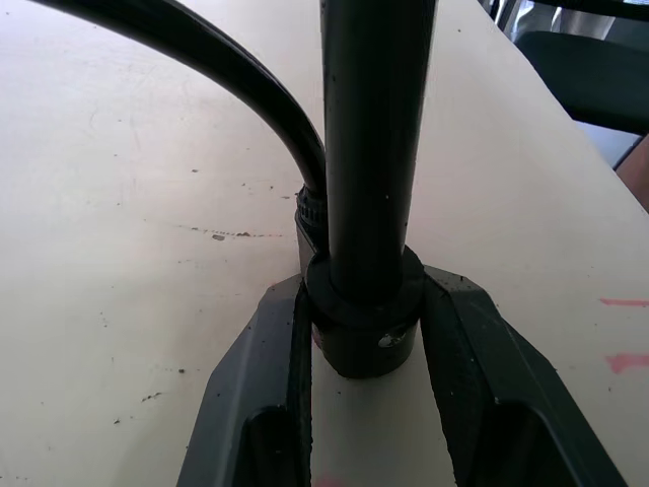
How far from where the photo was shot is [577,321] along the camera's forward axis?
118 millimetres

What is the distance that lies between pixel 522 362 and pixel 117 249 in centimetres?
11.6

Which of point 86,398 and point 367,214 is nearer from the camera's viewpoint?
point 367,214

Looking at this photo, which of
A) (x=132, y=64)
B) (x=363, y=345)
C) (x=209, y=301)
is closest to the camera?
(x=363, y=345)

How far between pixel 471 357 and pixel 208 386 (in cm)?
4.3

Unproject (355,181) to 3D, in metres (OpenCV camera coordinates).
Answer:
(0.005, -0.011, 0.067)

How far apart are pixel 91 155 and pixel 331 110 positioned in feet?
0.43

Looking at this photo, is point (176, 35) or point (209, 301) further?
point (209, 301)

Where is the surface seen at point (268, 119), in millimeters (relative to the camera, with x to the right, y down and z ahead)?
(-11, -24, 75)

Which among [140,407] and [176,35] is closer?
[176,35]

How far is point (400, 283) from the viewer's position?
85 millimetres

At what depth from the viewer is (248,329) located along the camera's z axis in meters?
0.07

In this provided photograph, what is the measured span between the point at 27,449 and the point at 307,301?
69mm

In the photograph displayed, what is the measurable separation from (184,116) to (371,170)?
140 millimetres

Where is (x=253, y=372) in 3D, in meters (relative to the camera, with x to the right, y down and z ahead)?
(-0.011, 0.020, 0.063)

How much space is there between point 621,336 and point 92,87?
0.24 metres

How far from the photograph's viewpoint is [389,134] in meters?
0.06

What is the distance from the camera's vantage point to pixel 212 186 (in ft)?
0.48

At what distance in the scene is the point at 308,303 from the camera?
0.09 m

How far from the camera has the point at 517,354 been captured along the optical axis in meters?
0.06

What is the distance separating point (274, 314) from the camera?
74 millimetres

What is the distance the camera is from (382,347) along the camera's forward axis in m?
0.09

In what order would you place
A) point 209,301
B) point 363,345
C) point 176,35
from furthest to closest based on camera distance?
point 209,301 → point 363,345 → point 176,35
